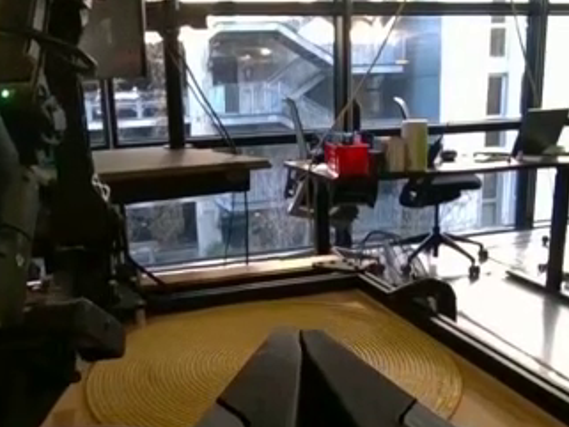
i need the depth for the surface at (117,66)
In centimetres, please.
115.6 centimetres

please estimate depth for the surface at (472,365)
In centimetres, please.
57.0 centimetres

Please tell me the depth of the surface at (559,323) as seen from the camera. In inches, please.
109.5 inches

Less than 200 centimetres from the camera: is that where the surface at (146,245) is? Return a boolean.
False

